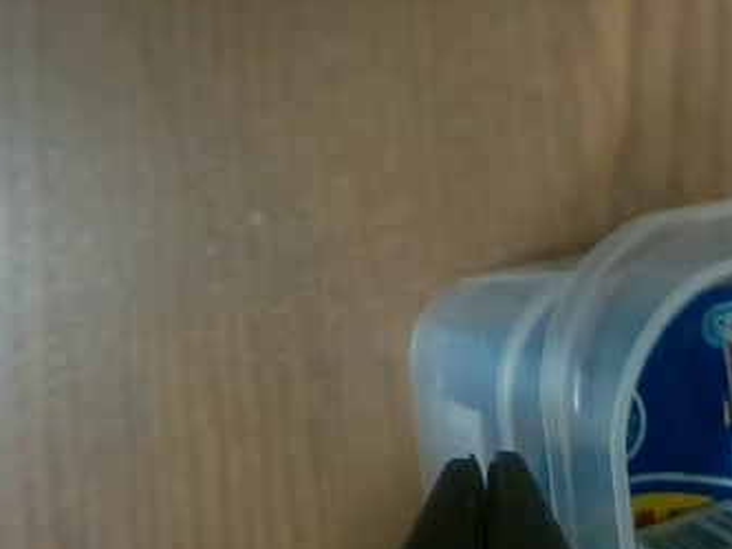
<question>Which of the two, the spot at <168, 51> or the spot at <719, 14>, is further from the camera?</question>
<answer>spot at <719, 14></answer>
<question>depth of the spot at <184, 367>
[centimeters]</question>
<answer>16.2</answer>
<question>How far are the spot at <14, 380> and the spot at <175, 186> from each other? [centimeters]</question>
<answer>4.9</answer>
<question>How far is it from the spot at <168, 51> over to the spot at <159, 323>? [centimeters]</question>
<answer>5.8</answer>
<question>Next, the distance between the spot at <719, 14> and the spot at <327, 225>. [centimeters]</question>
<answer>13.1</answer>
